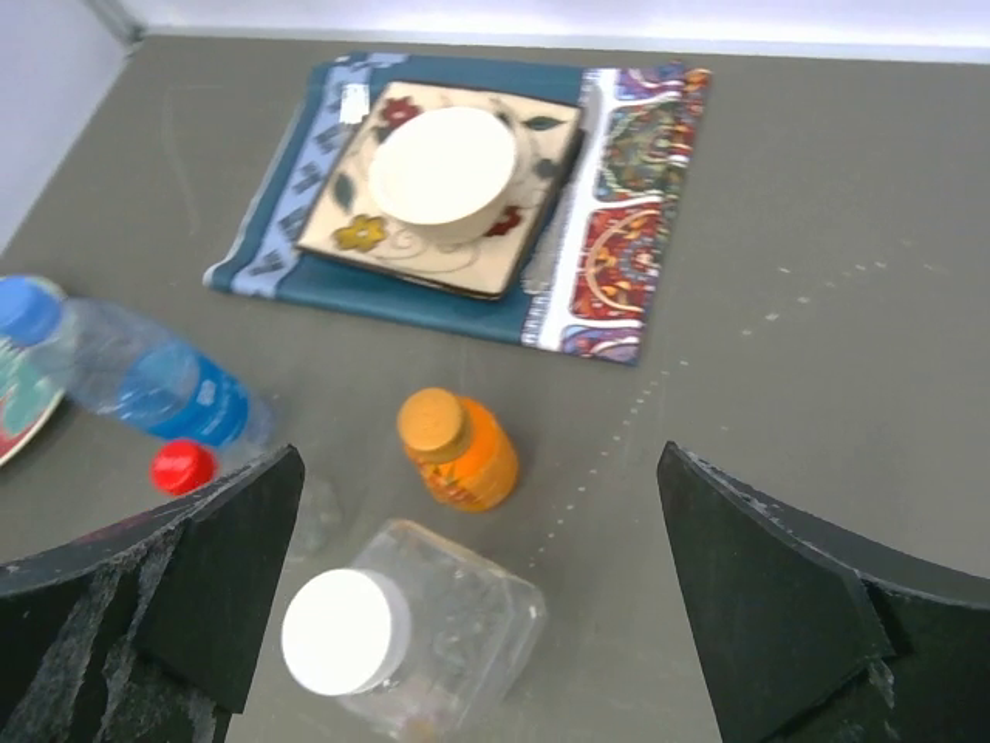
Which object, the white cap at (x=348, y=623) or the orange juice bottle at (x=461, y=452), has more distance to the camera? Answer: orange juice bottle
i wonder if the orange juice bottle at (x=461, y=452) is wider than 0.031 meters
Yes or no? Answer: Yes.
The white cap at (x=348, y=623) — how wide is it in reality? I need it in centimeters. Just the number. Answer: 4.2
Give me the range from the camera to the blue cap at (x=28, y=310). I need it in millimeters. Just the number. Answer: 306
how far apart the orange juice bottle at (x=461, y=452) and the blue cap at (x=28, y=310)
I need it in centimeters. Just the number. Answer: 23.8
